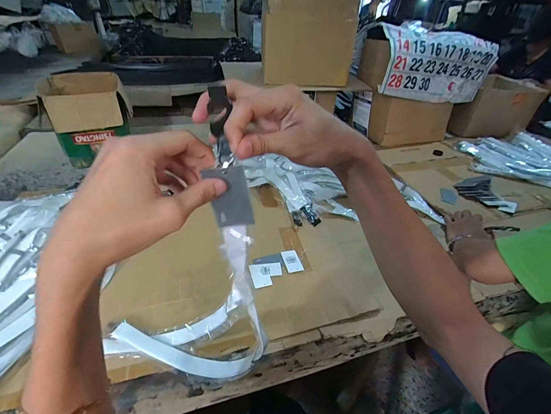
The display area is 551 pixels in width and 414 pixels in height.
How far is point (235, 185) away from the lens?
0.818 feet

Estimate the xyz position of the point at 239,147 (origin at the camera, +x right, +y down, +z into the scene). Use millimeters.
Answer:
(-29, -48, 227)

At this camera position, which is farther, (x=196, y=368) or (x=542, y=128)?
(x=542, y=128)

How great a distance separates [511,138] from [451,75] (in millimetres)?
490

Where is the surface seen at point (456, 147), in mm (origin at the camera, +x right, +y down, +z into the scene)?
(823, -272, 1275)

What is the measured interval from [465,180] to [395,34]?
0.588 metres

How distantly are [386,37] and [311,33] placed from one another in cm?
27.7

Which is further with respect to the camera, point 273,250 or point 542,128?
point 542,128

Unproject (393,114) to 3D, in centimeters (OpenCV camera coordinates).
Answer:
(50.0, -39.0, 119.1)

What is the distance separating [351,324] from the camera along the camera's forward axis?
56.4 cm

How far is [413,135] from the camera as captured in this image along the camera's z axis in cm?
132.3

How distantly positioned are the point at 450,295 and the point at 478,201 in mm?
865

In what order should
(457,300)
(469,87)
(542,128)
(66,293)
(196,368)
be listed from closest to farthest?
(66,293) < (457,300) < (196,368) < (469,87) < (542,128)

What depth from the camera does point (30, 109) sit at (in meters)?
1.387

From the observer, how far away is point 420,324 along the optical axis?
0.324 metres

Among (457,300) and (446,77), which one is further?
(446,77)

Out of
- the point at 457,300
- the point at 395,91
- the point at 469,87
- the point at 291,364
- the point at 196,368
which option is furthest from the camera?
the point at 469,87

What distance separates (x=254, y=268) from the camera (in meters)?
0.659

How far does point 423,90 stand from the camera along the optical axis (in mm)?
1137

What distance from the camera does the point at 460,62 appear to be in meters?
1.113

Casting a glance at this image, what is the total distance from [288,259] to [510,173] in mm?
1105

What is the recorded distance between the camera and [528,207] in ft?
3.392

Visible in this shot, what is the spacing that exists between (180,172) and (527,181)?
1407 mm
